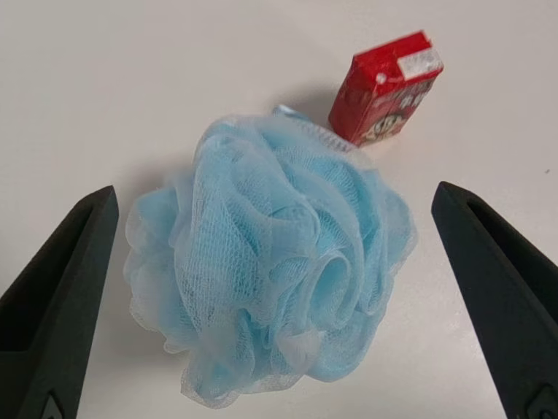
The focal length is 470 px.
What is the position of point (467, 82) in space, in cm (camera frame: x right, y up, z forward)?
(15.5, 10.6, 40.9)

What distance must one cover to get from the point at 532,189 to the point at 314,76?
195mm

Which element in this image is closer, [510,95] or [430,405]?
[430,405]

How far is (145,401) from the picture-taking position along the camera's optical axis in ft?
1.03

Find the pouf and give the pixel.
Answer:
[274, 260]

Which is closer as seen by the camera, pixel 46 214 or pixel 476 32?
pixel 46 214

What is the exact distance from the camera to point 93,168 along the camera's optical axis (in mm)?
364

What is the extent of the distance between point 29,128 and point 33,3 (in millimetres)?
127

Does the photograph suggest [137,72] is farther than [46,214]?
Yes

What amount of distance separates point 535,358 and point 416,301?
0.27 meters

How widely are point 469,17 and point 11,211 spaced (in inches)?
16.48

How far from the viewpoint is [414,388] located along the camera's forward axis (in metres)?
0.33

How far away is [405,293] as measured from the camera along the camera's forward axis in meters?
0.35

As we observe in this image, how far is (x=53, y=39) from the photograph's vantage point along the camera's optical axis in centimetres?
39.8

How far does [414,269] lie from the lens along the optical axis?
358mm

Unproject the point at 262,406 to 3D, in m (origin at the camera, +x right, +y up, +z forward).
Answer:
(-0.012, -0.134, 0.319)

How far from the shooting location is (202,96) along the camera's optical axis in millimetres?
391

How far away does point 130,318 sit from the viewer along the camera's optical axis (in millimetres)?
331
